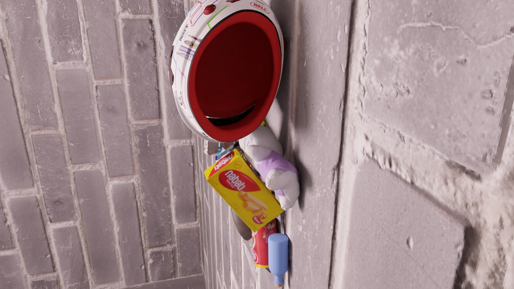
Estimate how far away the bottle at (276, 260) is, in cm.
88.7
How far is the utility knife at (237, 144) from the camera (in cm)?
89.0
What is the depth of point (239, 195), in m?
0.84
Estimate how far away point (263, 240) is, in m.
0.92
